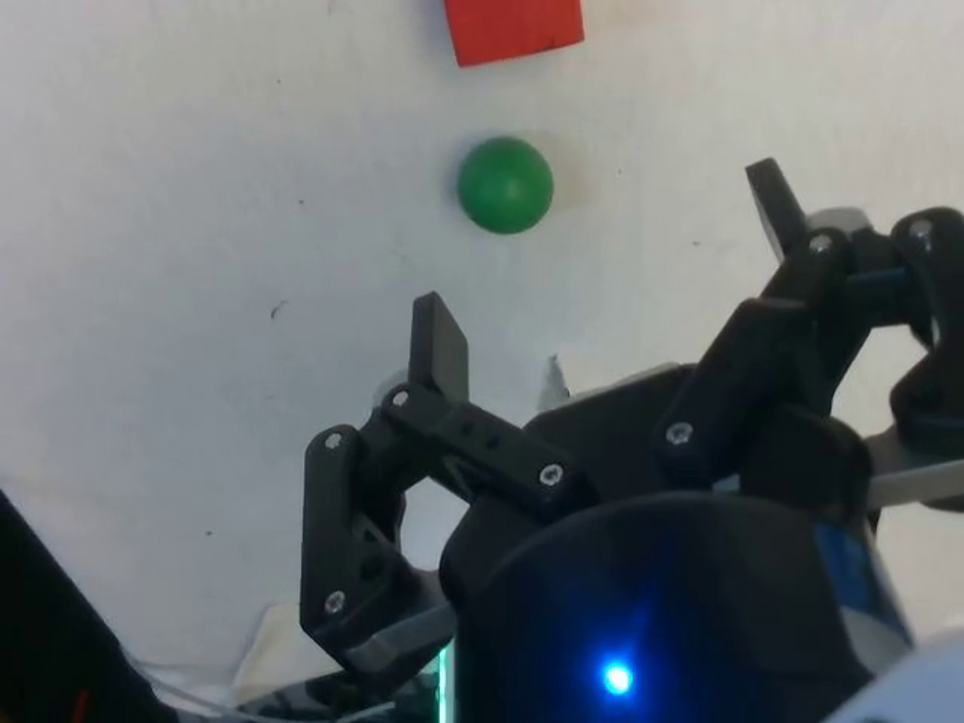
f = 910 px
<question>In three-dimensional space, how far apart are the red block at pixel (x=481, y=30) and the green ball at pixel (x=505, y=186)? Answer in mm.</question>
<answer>Roughly 76 mm.</answer>
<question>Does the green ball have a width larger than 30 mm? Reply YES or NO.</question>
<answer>YES.</answer>
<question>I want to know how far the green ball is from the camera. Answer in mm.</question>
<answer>Roughly 405 mm.</answer>
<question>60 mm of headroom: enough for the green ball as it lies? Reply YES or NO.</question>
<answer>YES.</answer>
